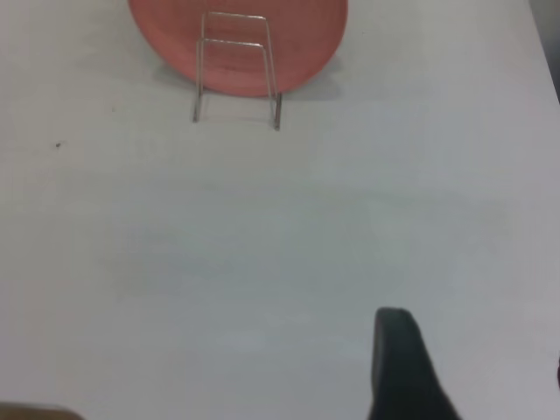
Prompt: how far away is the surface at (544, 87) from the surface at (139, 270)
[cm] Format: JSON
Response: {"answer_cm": 47}

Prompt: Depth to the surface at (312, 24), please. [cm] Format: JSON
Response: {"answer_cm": 54}

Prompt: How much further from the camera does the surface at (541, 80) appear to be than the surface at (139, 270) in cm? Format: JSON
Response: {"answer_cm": 13}

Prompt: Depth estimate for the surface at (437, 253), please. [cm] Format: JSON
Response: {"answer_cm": 48}

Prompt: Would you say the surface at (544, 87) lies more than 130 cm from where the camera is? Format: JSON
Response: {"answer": false}

